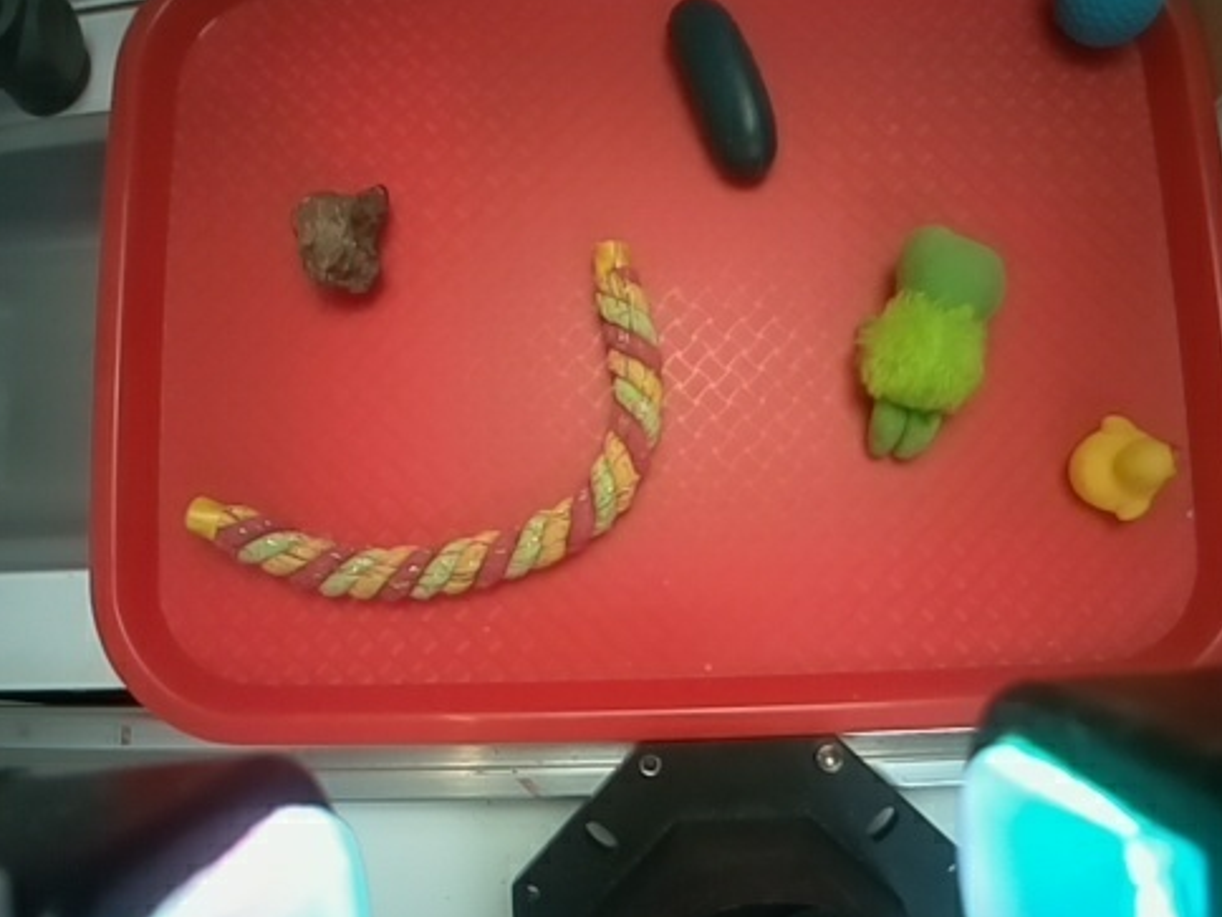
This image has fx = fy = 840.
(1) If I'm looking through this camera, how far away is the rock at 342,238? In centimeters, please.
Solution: Roughly 27.7 centimeters from the viewpoint.
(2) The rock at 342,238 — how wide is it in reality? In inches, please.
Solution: roughly 1.1 inches
